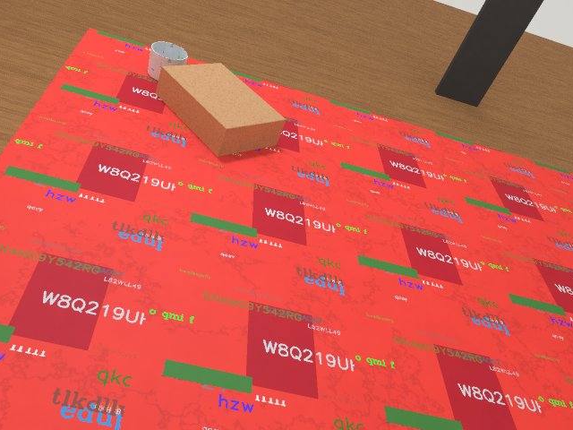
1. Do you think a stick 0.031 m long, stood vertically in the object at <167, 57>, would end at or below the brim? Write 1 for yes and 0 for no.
1
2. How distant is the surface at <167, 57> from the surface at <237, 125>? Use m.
approx. 0.277 m
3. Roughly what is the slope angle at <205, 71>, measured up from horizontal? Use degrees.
approx. 0 deg
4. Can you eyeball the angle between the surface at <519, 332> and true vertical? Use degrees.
approx. 90 deg
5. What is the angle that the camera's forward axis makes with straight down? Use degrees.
approx. 55 deg
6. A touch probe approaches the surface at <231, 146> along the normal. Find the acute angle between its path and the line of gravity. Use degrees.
approx. 90 deg
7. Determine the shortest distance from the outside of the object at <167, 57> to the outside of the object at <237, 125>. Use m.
approx. 0.025 m
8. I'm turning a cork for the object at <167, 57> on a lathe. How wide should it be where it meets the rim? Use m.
approx. 0.065 m
